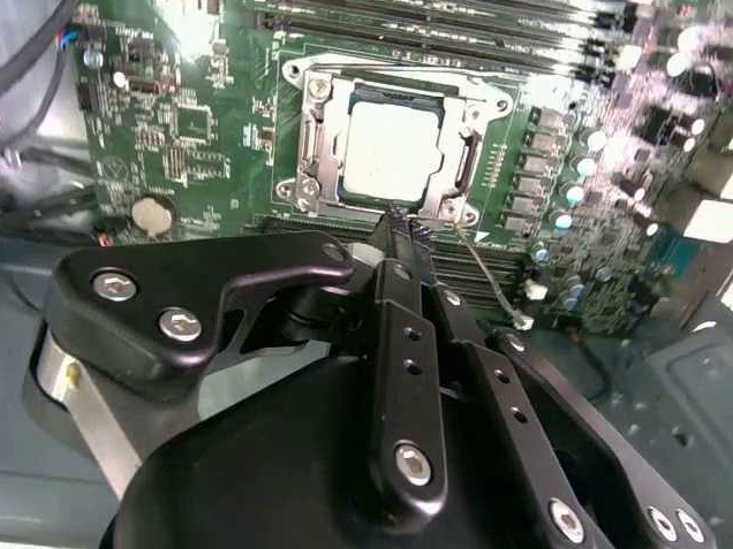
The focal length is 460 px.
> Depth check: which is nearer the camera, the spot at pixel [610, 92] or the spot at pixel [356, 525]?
The spot at pixel [356, 525] is nearer the lens.
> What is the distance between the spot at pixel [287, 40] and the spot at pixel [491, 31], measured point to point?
Straight line: 86 mm.
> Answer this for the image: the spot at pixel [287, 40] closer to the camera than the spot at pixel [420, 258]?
No.
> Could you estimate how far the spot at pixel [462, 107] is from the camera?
Roughly 199 mm from the viewpoint.
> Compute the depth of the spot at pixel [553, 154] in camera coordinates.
Maybe 215 mm.
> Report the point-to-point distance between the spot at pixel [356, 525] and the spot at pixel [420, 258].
Somewhere around 89 mm.
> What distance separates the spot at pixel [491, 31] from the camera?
About 188 mm.
